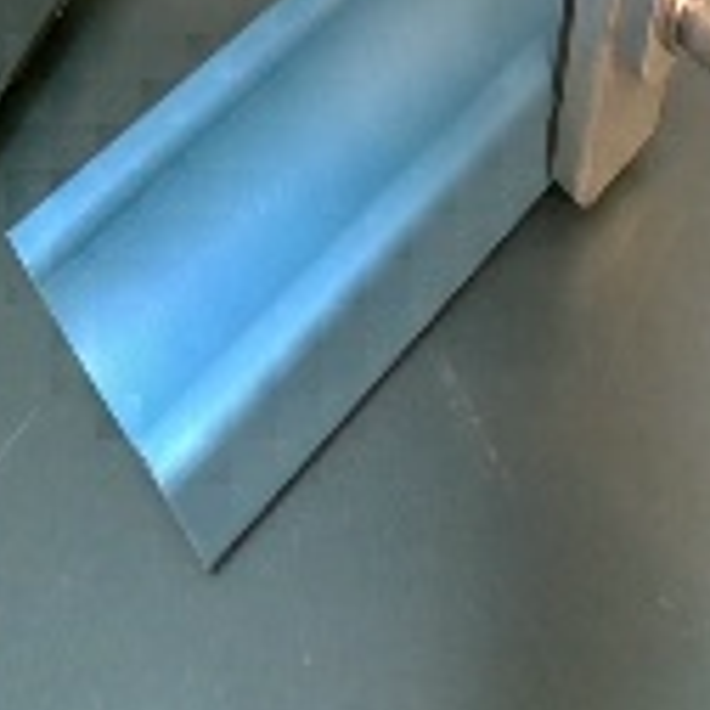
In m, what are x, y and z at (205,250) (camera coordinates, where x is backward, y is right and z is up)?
(-0.119, -0.019, 0.011)

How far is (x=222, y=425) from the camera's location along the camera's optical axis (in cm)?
12.0

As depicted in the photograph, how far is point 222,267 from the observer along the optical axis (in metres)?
0.119

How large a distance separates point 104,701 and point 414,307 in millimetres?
57

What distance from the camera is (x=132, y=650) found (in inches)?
4.80

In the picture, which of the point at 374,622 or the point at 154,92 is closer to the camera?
the point at 374,622

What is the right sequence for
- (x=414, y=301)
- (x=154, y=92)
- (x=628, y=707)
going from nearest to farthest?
(x=628, y=707)
(x=414, y=301)
(x=154, y=92)

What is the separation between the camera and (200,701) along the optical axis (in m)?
0.118

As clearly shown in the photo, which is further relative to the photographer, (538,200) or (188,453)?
(538,200)

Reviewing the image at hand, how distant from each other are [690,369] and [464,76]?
47 mm

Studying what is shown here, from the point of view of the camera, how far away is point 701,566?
11.4cm

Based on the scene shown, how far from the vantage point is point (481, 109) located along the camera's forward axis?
0.430ft

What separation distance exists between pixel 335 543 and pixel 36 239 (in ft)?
0.160

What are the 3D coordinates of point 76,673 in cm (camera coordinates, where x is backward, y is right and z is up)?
(-12.2, -3.6, -3.0)

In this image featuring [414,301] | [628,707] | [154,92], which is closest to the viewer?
[628,707]

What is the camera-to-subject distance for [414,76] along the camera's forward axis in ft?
0.431

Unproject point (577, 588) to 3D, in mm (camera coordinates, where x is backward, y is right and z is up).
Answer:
(-116, 29, -23)

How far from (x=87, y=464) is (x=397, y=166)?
5.5 cm

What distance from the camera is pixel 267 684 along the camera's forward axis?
0.385 ft

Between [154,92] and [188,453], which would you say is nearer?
[188,453]

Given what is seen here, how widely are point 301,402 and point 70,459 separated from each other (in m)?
0.036

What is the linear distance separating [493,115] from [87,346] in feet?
0.204

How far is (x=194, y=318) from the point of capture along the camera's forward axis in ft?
0.388
